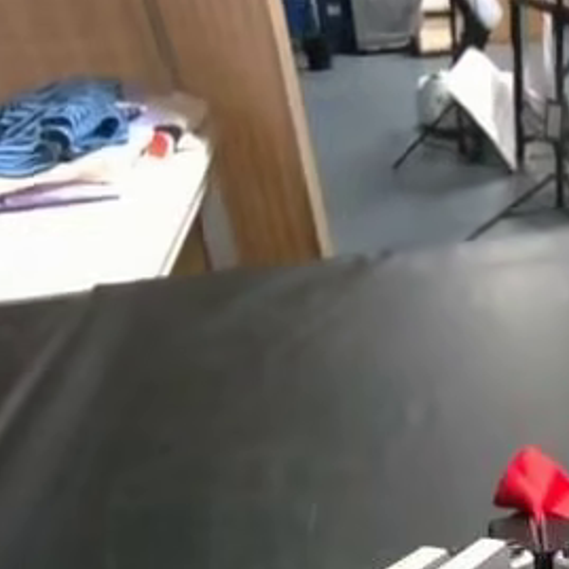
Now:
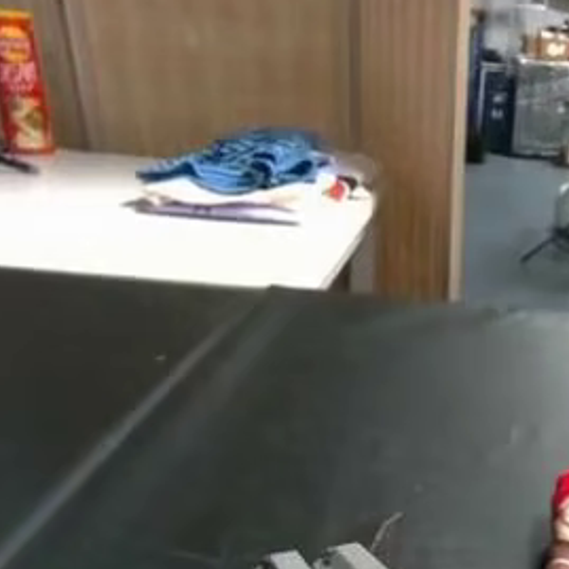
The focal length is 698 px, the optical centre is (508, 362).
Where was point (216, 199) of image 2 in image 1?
[8, 186]
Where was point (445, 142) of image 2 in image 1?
[272, 62]
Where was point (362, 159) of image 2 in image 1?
[183, 100]
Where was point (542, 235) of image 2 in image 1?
[409, 137]
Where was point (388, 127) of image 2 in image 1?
[201, 56]
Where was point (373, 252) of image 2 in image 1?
[224, 207]
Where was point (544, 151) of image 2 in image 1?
[392, 43]
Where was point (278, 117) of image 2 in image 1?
[68, 65]
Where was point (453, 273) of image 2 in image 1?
[317, 211]
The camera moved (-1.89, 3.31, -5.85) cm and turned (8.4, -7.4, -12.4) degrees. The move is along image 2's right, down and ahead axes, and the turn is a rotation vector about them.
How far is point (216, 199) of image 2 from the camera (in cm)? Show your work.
In image 1: (8, 186)
Lens distortion: too large to triangulate
Depth by eye ≈ 85.3 cm
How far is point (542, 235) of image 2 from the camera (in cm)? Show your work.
In image 1: (409, 137)
Lens distortion: small
Without the rotation = (409, 137) rotated by (-8.4, 7.4, 12.4) degrees = (539, 240)
Parallax in y = 240 - 235 = 5 px, too small to triangulate
Depth by eye ≈ 388.4 cm
